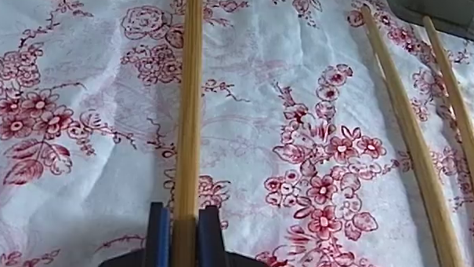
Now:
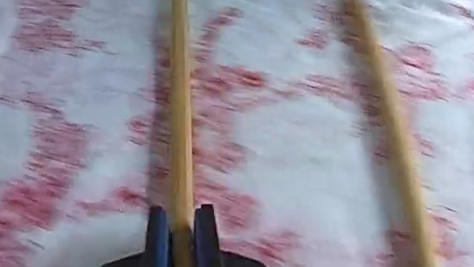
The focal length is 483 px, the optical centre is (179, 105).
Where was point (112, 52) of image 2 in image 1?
[237, 96]
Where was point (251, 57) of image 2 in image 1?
[366, 121]
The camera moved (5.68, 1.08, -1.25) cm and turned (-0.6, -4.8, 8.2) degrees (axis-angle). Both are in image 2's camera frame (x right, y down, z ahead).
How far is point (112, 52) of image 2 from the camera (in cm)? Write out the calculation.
Match in image 1: (237, 96)
Lens distortion: small
Without the rotation = (237, 96) rotated by (0.6, 4.8, -8.2) degrees = (276, 80)
Parallax in x = 276 - 112 = 164 px
Pixels from centre = 276 - 179 = 97 px
Depth = (focal length * move right - pixels from centre * move ahead) / parallax = (483 * 5.68 - 97 * (-1.25)) / 164 = (2743.44 - (-121.25)) / 164 = 2864.69 / 164 = 17.5 cm
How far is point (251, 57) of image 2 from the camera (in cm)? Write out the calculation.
Match in image 1: (366, 121)
Lens distortion: too large to triangulate
Depth by eye ≈ 17.4 cm
